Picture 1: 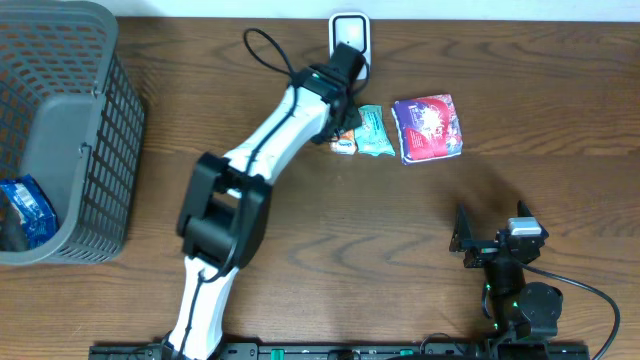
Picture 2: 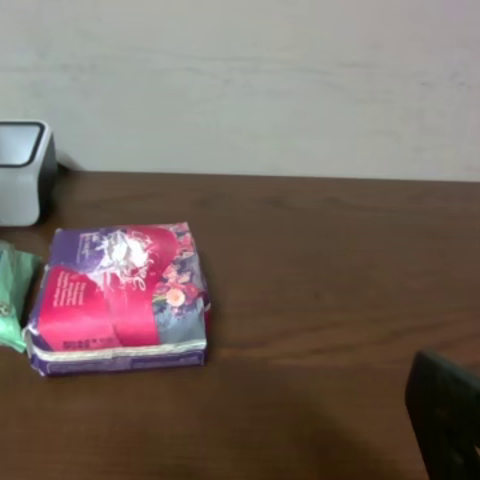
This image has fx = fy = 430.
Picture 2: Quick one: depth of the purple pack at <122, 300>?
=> about 29.2 centimeters
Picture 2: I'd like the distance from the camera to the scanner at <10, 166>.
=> about 46.4 centimeters
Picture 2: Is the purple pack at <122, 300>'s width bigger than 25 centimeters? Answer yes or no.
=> no
